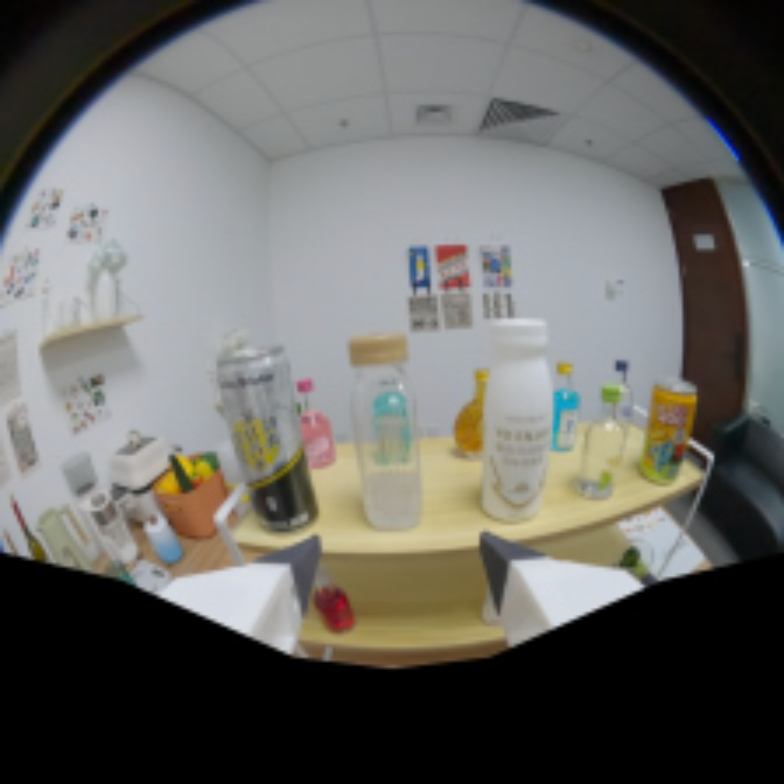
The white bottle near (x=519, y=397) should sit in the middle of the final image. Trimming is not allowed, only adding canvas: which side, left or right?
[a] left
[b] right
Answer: b
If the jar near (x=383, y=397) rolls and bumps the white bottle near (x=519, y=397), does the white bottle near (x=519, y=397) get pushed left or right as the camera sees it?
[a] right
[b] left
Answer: a
